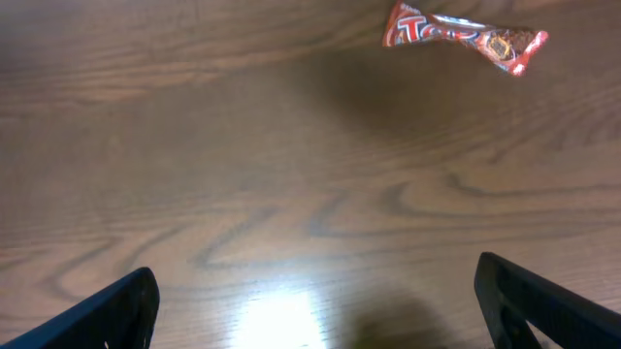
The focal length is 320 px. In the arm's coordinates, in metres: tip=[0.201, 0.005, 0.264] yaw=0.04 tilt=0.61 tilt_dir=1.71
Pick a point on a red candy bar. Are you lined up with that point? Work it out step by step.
Red candy bar: pixel (507, 45)
Where the gripper would land if lowered vertically: (325, 245)
Offset right in the picture ≈ 0.210 m
Offset up in the picture ≈ 0.226 m
Picture right, in the arm's axes = (cos(yaw), sin(yaw)) = (cos(0.04), sin(0.04)) = (0.999, 0.040)
Picture up, in the arm's axes = (-sin(yaw), cos(yaw)) = (-0.040, 0.999)
Move = offset right * picture right + offset up * picture up = 0.210 * (0.999, 0.040) + 0.226 * (-0.040, 0.999) = (0.201, 0.234) m
Goal = tip + move = (0.201, 0.005) + (0.201, 0.234) = (0.402, 0.239) m
Distance to move = sqrt(0.201^2 + 0.234^2) = 0.308 m
Lined up (within 0.02 m)? 0.308 >= 0.02, so no
